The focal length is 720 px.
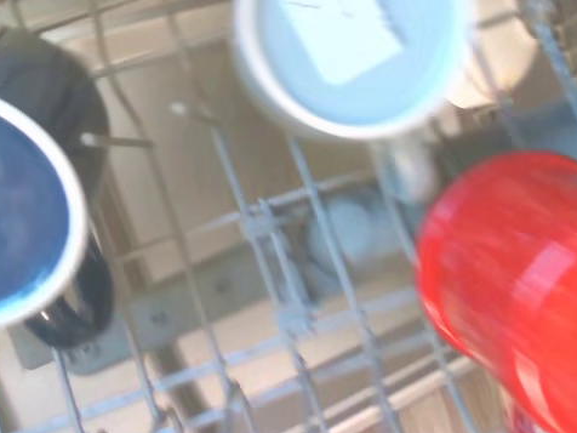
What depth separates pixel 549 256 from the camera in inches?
8.97

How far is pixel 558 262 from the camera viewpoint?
0.739ft

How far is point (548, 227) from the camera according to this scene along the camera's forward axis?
0.237 metres

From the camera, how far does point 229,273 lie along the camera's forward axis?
37.9 cm

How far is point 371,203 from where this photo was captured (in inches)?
13.82

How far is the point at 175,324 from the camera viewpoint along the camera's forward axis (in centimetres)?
38.2

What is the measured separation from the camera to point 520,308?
230 millimetres

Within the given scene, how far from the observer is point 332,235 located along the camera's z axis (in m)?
0.345

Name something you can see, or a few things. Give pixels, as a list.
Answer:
- wire tines (280, 306)

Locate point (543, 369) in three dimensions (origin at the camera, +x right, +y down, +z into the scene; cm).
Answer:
(8.0, 4.8, 22.4)
